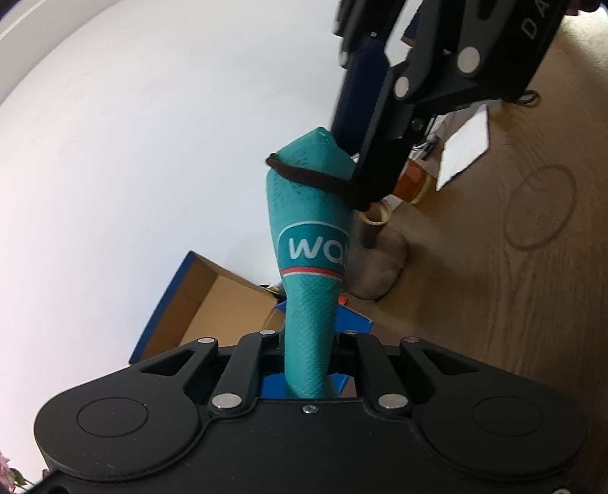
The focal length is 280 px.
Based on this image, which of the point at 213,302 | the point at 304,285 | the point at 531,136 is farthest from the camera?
the point at 213,302

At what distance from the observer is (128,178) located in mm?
669

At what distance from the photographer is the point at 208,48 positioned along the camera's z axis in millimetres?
797

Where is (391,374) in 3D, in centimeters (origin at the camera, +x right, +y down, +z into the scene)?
(2.2, 3.4, 7.3)

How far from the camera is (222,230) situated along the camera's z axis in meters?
0.714

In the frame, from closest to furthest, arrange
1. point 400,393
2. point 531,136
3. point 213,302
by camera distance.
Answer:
point 400,393
point 531,136
point 213,302

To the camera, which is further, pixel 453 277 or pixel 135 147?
pixel 135 147

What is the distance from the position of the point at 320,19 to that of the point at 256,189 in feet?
2.963

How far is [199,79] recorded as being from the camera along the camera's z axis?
30.39 inches

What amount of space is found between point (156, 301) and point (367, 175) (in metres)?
0.674

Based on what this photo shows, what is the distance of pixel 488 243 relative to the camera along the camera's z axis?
0.219 metres

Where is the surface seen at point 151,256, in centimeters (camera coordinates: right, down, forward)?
(-42.1, 0.2, 65.3)

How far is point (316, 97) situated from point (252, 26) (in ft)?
1.554

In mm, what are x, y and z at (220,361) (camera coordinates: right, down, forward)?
(-33, 38, 91)

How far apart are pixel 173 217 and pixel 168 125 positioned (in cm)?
31.2

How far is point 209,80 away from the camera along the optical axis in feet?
2.564

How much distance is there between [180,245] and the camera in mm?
679

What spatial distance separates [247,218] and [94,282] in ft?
1.555

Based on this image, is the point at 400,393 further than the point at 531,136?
No

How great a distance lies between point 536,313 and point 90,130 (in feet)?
3.657

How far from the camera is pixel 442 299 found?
0.818 feet

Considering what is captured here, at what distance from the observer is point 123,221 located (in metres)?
0.646

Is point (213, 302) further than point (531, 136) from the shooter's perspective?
Yes
